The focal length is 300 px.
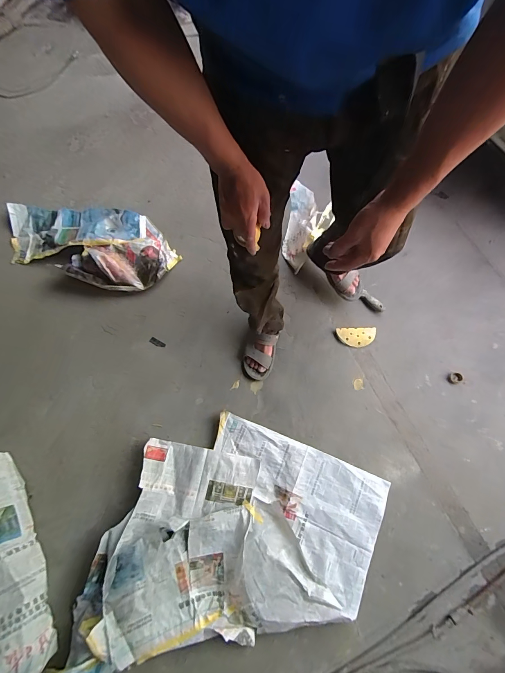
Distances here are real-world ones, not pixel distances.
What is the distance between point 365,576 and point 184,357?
0.83 m

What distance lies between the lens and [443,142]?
0.35m

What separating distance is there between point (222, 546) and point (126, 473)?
35.0 centimetres

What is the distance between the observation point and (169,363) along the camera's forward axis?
3.363 feet

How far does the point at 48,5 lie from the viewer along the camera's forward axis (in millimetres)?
1757

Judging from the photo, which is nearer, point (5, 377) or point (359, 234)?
point (359, 234)

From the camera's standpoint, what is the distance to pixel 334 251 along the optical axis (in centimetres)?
48.0

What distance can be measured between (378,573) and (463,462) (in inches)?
16.24

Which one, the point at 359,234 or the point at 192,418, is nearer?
the point at 359,234

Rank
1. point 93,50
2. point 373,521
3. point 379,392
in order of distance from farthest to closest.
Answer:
point 93,50 > point 379,392 > point 373,521

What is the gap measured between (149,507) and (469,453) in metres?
0.97

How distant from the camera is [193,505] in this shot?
84.0cm

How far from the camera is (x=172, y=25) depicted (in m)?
0.36

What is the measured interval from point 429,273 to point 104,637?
1.45 metres

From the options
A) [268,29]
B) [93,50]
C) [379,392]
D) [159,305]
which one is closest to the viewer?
[268,29]

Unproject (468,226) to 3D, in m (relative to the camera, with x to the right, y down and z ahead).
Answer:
(0.852, -0.425, 1.189)

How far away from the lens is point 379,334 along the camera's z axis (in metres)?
1.06

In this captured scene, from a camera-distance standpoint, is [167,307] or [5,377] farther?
[5,377]

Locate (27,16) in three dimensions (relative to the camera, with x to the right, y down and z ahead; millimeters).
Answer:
(-1192, -1692, 1749)

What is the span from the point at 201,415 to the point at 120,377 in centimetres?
29.6

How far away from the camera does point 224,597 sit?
0.77m

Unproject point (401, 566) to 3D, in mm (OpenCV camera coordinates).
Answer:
(418, 646, 804)

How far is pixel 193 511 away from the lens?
0.84 m
